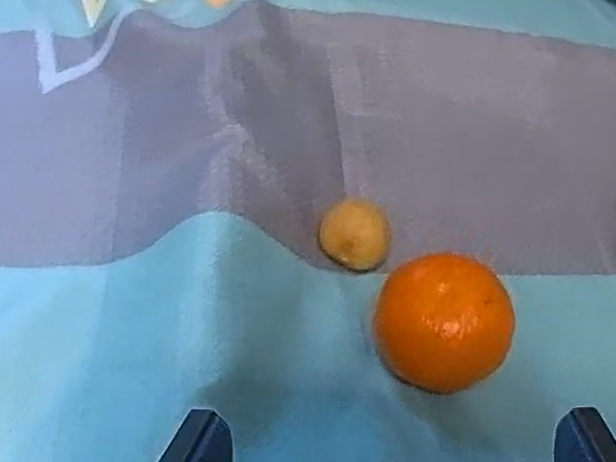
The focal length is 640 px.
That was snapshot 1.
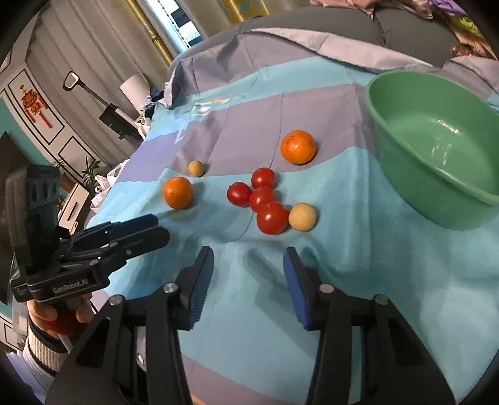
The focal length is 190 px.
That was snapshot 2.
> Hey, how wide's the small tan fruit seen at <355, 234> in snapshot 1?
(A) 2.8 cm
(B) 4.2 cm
A
